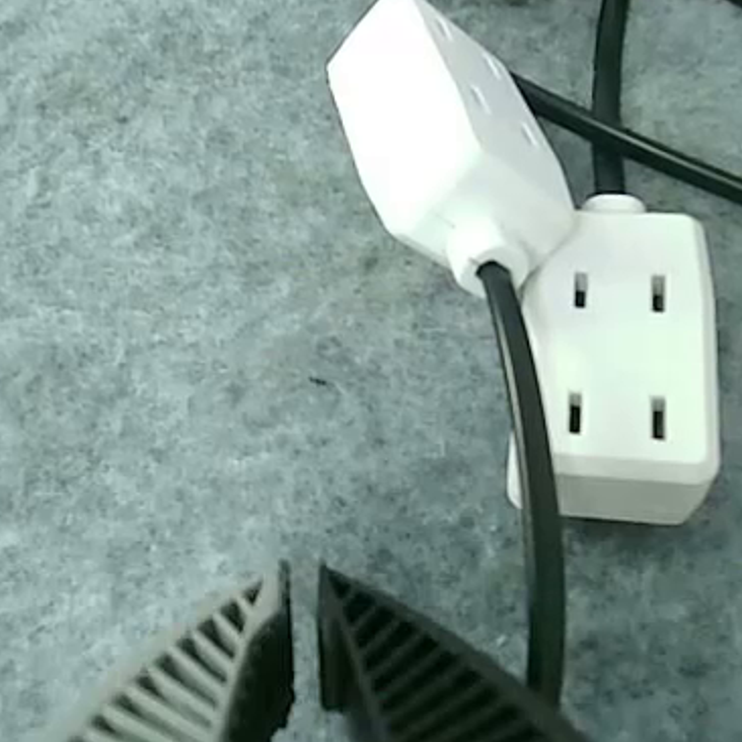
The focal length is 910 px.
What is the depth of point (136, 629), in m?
0.156
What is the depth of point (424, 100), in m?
0.145
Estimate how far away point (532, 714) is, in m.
0.095
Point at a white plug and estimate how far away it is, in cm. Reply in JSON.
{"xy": [619, 311], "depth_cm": 14.2}
